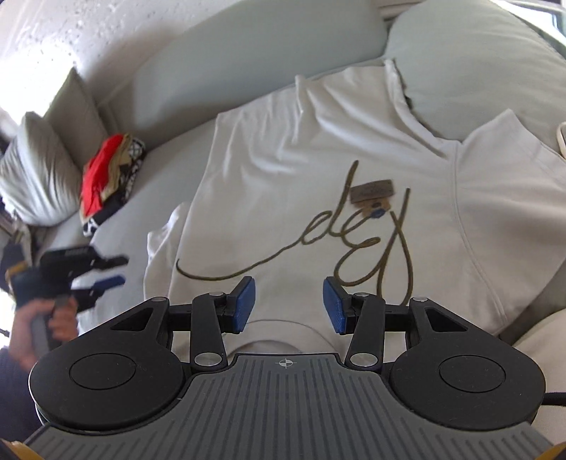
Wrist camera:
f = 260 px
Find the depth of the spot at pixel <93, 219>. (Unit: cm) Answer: about 59.5 cm
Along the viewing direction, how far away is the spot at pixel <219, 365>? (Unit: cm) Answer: about 5.6 cm
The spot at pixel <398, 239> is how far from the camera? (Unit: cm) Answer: about 24.5 cm
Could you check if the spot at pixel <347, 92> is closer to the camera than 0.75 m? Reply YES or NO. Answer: YES
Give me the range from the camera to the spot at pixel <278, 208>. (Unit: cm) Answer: about 34.7 cm
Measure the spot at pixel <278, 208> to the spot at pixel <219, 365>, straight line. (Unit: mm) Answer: about 297 mm
